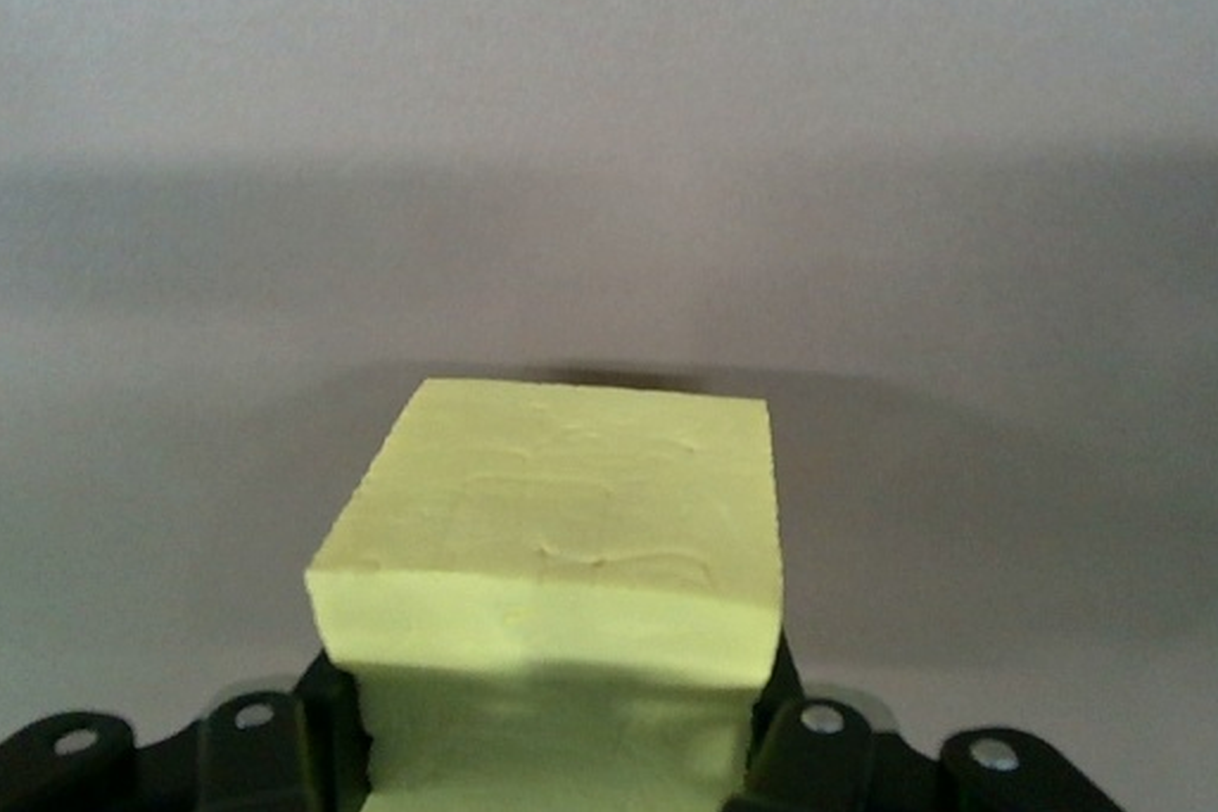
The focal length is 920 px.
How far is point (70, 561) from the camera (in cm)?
22.3
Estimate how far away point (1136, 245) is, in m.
0.184
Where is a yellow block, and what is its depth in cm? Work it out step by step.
Position in the image: (547, 578)
Edge pixels: (319, 626), (779, 626)
Size in the image = 779 - 319 = 460 px
Physical size ≈ 5.9 cm
Distance from the camera = focal length * physical size / size in the image = 920 * 5.9 / 460 = 11.8 cm
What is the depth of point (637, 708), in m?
0.119
